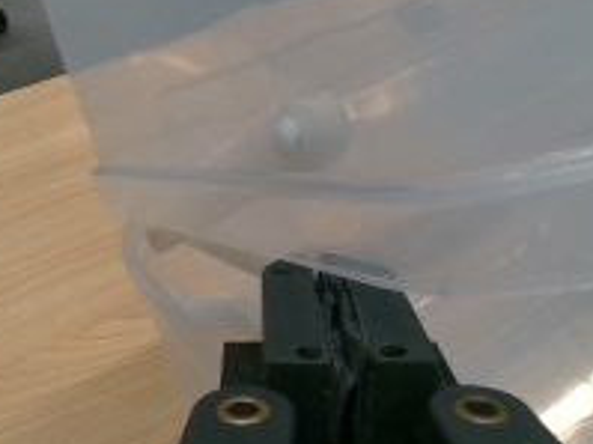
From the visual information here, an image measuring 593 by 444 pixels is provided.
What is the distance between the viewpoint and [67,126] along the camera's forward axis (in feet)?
1.404

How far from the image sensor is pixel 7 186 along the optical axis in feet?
1.249

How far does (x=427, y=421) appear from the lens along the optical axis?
7.3cm

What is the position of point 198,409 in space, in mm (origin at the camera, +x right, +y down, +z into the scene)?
(-11, 21, 72)

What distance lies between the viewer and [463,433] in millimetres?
69

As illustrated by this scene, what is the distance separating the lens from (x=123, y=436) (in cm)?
26.0

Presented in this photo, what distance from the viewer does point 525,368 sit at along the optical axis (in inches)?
11.60

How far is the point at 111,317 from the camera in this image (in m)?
0.308

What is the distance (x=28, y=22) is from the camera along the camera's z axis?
5.945 feet

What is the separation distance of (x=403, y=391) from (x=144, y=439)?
0.206 m

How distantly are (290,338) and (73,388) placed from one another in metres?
0.222

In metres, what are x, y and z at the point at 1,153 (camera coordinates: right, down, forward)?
(-0.188, -0.044, 0.404)

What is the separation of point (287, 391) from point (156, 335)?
0.759 ft

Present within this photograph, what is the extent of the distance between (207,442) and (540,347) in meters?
0.270

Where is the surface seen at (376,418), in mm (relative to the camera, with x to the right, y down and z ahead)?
(10, 25, 81)

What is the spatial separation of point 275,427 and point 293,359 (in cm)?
1.3

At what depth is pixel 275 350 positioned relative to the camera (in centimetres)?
8.3
